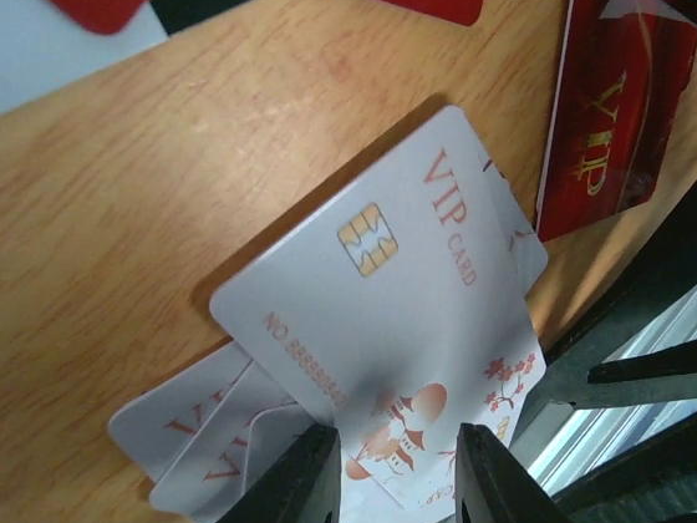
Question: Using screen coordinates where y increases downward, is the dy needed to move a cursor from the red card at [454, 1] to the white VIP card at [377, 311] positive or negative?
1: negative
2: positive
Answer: 2

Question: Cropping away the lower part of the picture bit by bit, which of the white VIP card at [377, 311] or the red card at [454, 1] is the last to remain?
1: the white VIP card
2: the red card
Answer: 2

